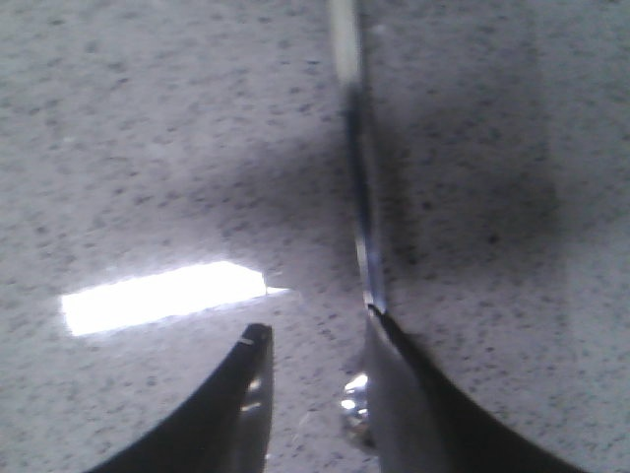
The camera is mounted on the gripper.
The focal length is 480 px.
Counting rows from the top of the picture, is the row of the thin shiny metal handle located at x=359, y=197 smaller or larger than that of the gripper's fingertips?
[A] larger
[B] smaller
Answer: B
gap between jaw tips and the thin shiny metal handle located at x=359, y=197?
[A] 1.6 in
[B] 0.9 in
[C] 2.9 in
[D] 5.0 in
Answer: C
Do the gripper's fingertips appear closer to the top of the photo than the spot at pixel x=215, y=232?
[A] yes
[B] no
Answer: B
